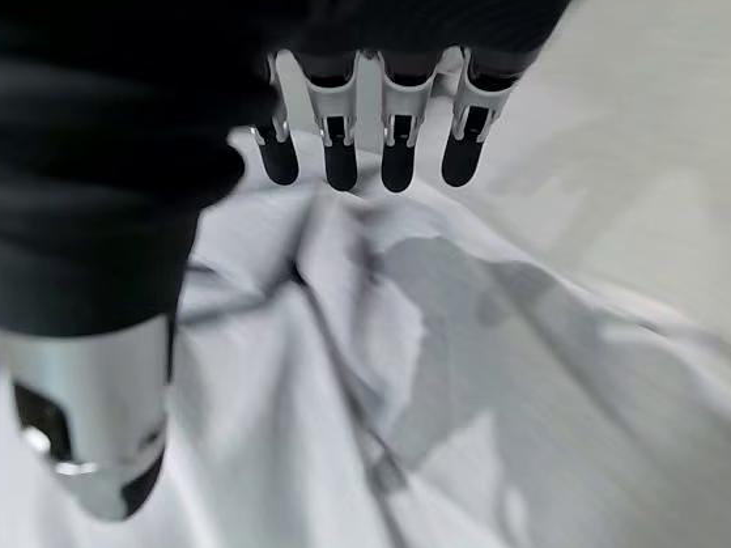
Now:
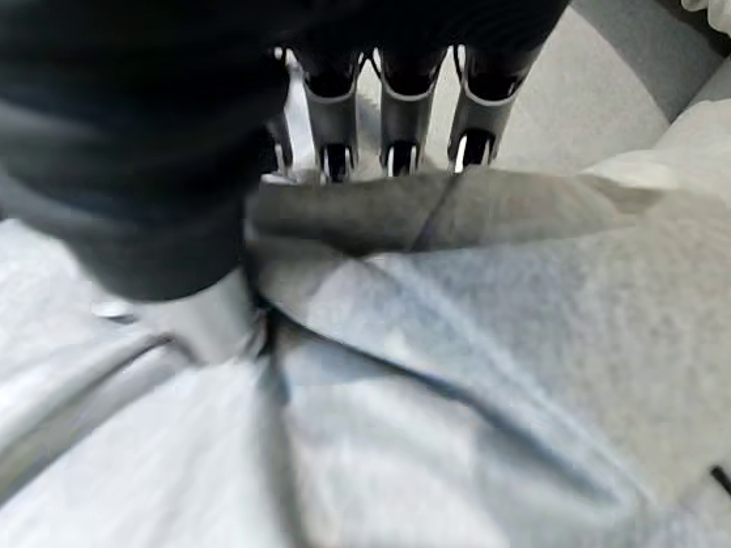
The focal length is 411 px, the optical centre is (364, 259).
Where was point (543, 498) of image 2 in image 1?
[225, 290]
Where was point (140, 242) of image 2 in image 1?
on the gripper
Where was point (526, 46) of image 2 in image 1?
on the gripper
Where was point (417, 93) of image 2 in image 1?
on the gripper
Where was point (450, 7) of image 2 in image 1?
on the gripper
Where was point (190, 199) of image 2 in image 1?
on the gripper
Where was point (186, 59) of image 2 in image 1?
on the gripper
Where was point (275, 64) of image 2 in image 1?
on the gripper
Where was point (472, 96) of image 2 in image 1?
on the gripper
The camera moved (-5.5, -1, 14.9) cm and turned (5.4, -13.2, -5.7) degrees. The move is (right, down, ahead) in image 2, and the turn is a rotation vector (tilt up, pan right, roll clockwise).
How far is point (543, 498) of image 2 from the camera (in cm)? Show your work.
In image 1: (225, 290)
Lens distortion: small
With the camera's turn undone = (225, 290) rotated by (-5.4, 13.2, 5.7) degrees = (319, 318)
Parallax in x = 319 − 543 = -224 px
Pixels from centre = 319 − 364 = -45 px
Depth = (focal length × move right − pixels from centre × move ahead) ÷ parallax = (411 × (-5.5) − (-45) × 14.9) ÷ (-224) = (-2260.5 − (-670.5)) ÷ (-224) = -1590 ÷ (-224) = 7.1 cm
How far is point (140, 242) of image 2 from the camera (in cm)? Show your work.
In image 1: it moves with the camera, so can't triangulate
Depth ≈ 6.1 cm
